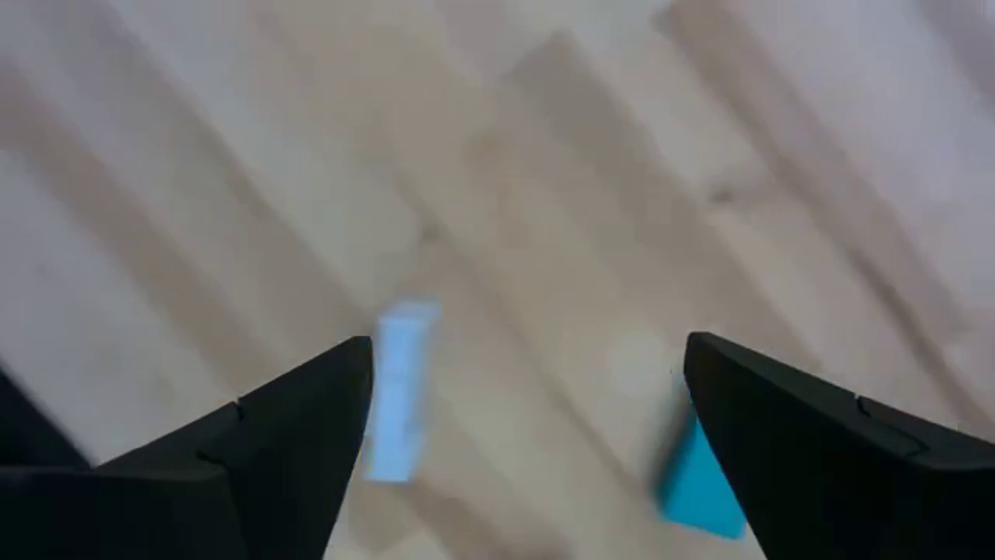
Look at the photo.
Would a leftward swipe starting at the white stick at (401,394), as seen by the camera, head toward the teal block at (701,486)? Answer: No
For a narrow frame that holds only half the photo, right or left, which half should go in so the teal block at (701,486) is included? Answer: Right
